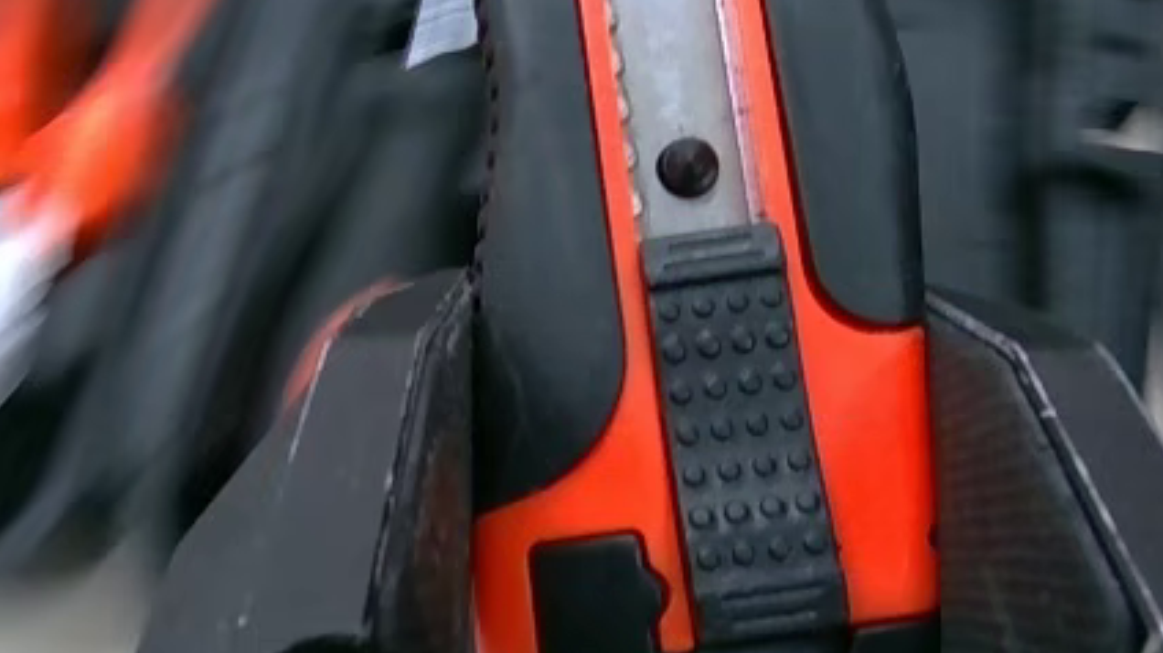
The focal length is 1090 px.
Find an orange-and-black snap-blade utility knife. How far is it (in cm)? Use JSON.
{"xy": [709, 596], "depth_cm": 8.3}
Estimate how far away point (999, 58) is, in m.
0.202
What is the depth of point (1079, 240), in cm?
19.0
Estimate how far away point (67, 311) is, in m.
0.184
